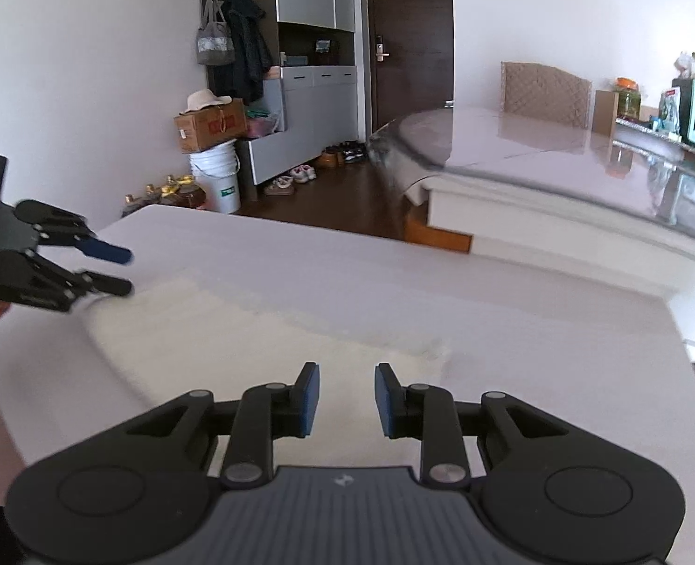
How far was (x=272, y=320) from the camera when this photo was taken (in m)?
0.28

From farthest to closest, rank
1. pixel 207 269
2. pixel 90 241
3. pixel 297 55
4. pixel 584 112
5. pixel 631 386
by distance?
pixel 297 55, pixel 584 112, pixel 207 269, pixel 90 241, pixel 631 386

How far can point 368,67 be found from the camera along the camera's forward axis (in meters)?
2.92

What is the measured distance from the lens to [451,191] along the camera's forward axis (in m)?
0.31

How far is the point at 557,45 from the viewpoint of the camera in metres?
1.10

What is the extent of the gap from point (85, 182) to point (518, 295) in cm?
194.8

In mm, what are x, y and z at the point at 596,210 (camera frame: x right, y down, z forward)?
(227, -67, 253)

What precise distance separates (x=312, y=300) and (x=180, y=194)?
1751mm

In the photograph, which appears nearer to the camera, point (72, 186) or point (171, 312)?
point (171, 312)

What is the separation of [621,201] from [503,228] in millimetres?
138

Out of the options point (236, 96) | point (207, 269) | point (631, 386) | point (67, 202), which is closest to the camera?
point (631, 386)

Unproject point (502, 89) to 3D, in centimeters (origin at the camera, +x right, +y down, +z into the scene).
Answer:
(67.7, -84.6, 124.1)

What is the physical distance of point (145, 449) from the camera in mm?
55

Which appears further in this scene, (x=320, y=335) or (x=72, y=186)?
(x=72, y=186)

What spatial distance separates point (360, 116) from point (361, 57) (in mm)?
622

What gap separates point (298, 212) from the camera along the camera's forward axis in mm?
2102

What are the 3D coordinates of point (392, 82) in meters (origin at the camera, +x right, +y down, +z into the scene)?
(0.444, -1.959, 2.978)

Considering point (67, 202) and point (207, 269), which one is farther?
point (67, 202)

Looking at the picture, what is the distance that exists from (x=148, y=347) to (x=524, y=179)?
37.2cm

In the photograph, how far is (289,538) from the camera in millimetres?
38

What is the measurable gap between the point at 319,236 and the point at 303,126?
2.38 meters

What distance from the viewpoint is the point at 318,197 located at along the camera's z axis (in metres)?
2.27

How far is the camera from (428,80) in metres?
2.80
